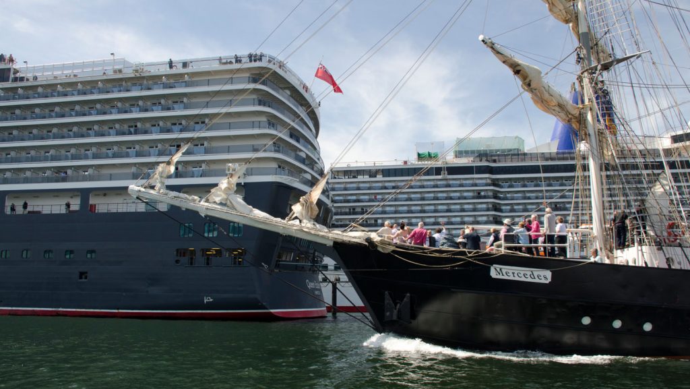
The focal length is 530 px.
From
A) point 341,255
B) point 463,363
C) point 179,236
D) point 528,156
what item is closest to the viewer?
point 463,363

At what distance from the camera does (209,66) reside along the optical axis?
26.5 meters

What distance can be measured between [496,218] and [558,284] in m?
37.2

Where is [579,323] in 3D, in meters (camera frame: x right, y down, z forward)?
(5.30, 2.91, 12.09)

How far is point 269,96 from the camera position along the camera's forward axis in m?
26.4

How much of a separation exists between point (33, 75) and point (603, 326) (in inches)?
1209

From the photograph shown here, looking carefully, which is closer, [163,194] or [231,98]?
[163,194]

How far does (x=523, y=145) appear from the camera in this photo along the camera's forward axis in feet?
193

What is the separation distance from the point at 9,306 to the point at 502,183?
130ft

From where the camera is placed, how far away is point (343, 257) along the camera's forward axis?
13.5m

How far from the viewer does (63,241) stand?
23.8 meters

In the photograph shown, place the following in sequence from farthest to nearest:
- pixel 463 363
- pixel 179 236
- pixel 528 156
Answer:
1. pixel 528 156
2. pixel 179 236
3. pixel 463 363

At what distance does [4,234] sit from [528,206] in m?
40.1

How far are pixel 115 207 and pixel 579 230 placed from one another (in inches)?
781

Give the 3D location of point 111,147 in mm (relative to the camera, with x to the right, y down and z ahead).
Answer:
(-11711, -2366, 26812)

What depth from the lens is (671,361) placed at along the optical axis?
12.0 meters

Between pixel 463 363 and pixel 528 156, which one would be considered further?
pixel 528 156

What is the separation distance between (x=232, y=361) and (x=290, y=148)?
1605 cm

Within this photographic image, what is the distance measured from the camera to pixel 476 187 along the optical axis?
49188mm

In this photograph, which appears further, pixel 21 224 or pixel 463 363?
pixel 21 224

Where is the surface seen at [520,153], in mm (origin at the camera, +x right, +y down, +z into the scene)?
(16953, -3970, 51625)

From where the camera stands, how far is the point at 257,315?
21969 millimetres

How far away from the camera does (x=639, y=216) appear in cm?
1395
